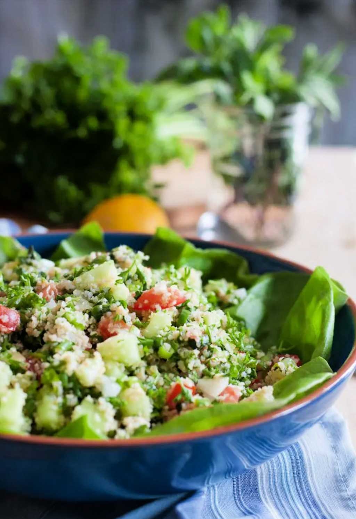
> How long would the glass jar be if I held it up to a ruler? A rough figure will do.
5in.
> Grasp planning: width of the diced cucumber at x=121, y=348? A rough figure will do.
1in.
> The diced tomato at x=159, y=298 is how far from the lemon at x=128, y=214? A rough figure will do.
11in.
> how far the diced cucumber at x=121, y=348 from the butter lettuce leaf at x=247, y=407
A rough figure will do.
3in.
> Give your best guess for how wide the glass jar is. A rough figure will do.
3in.
